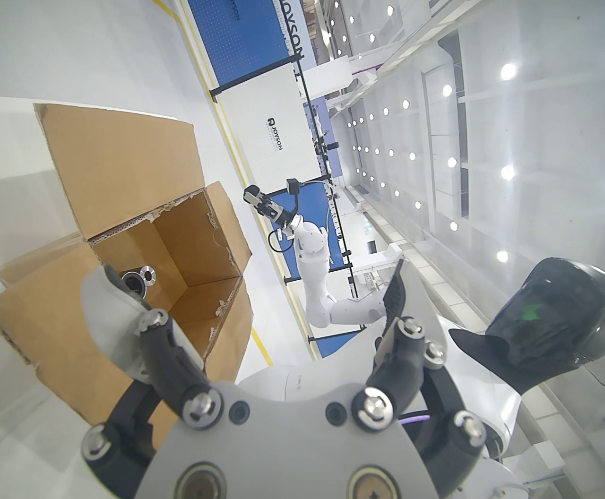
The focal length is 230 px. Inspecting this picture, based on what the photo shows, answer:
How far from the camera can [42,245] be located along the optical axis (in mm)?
293

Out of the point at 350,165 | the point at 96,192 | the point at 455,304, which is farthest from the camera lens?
the point at 350,165

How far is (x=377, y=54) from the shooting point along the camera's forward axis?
5.336 metres

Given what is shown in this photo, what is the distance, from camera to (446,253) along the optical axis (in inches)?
240.69

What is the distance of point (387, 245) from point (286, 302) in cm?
511.1

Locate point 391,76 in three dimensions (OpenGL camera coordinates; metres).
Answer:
(2.922, 5.089, -6.216)

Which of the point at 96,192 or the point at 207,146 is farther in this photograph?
the point at 207,146

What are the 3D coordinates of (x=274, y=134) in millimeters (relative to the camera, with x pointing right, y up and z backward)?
(-181, 1497, -2812)

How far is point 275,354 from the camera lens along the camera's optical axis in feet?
8.856

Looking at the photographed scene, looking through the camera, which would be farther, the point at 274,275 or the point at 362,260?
the point at 362,260

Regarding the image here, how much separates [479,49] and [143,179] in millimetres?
6386

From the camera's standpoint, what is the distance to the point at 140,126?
0.887ft

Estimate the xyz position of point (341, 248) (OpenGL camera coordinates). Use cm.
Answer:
(79.4, 8.3, -348.1)

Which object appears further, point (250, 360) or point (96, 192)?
point (250, 360)

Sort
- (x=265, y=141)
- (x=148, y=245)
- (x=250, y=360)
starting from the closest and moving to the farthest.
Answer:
1. (x=148, y=245)
2. (x=250, y=360)
3. (x=265, y=141)

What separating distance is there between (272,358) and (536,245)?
5152 mm

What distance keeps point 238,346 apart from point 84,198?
14.81 inches

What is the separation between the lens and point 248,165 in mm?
3022

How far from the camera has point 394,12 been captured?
4755 millimetres

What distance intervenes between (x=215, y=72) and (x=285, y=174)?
1.439 meters

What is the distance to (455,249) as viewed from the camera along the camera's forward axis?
5.939 meters

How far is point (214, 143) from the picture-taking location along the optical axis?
2.465 m

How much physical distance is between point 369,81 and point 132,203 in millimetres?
7896
